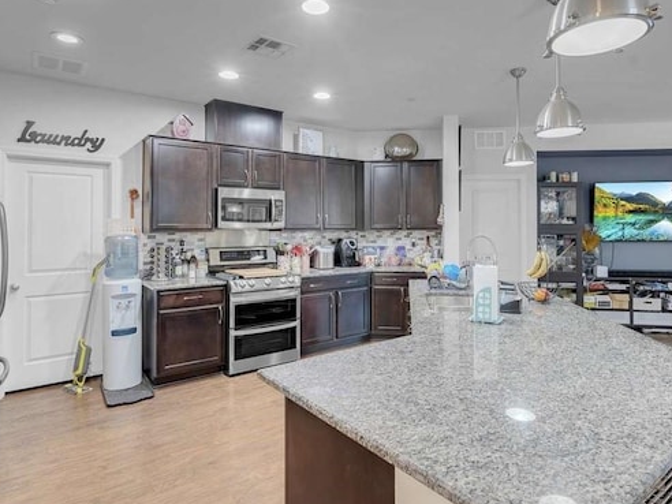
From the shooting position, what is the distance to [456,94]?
165 inches

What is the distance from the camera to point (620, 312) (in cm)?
563

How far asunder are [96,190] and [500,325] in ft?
12.3

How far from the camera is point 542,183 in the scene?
5441mm

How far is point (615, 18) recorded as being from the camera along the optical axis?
1206 mm

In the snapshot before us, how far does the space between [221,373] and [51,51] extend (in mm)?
2952

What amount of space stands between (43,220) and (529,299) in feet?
13.2

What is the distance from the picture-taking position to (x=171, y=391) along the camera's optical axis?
3723 millimetres

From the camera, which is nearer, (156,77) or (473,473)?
(473,473)

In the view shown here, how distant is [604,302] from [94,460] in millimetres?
5855

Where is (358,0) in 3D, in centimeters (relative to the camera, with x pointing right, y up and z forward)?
(13, 146, 251)

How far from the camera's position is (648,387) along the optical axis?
1.30m

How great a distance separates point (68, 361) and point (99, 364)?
24 cm

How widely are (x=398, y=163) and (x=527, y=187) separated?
66.2 inches

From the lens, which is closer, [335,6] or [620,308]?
[335,6]

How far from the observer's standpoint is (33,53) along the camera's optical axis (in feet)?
10.8

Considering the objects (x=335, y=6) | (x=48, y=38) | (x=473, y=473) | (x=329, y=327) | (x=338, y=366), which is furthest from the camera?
(x=329, y=327)

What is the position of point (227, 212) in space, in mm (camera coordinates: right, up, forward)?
(-1077, 395, 4355)

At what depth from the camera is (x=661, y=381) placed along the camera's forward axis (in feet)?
4.41

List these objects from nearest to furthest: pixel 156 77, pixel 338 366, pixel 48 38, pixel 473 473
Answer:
pixel 473 473
pixel 338 366
pixel 48 38
pixel 156 77

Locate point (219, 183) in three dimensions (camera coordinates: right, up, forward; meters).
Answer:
(-1.15, 0.67, 4.32)

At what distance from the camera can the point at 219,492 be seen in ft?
7.55
